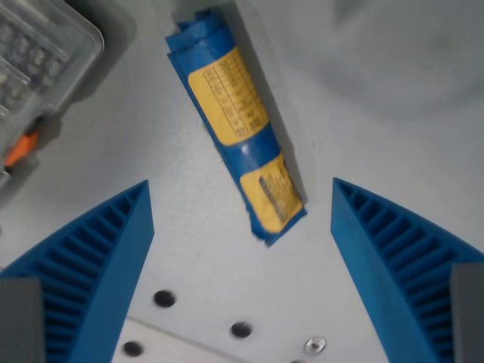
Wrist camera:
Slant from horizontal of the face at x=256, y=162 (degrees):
3°
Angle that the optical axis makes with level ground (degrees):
65°
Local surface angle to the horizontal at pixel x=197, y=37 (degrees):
19°
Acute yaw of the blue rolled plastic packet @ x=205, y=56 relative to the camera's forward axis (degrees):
23°
